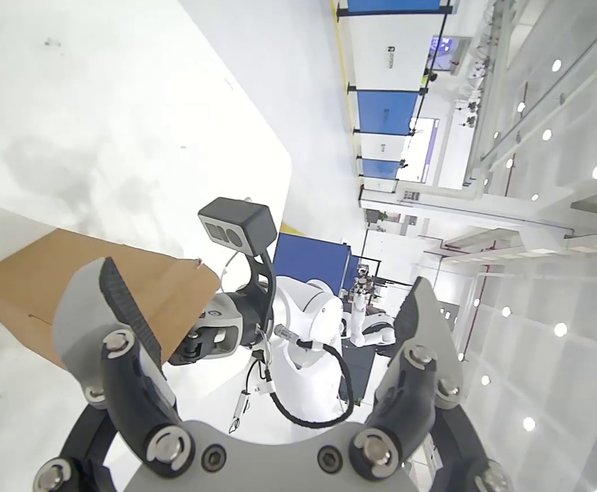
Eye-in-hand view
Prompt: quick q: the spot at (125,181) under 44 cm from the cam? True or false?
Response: true

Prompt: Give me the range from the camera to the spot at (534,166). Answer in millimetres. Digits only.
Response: 7129

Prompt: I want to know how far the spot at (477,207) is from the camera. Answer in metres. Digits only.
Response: 6.71

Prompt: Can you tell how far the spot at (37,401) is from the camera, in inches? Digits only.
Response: 9

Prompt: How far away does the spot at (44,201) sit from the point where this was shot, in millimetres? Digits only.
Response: 211

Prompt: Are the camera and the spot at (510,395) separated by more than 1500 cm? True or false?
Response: false

